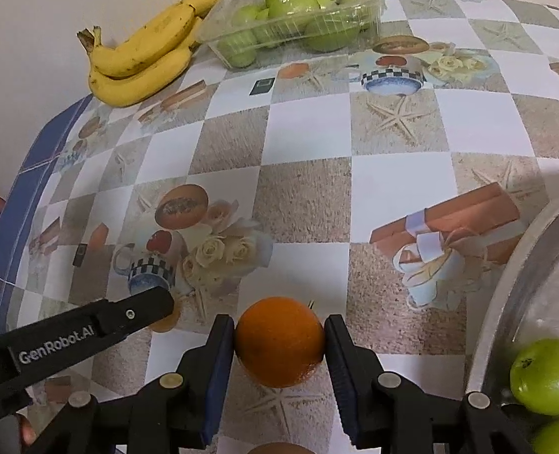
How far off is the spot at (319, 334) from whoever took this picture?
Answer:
approx. 10.9 cm
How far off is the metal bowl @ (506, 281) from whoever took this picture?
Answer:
approx. 10.4 cm
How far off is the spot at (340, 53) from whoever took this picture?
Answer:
approx. 24.7 cm
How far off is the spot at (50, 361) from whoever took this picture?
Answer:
approx. 7.0 cm
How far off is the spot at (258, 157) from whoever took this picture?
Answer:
approx. 22.3 cm
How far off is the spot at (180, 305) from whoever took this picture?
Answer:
approx. 19.4 cm
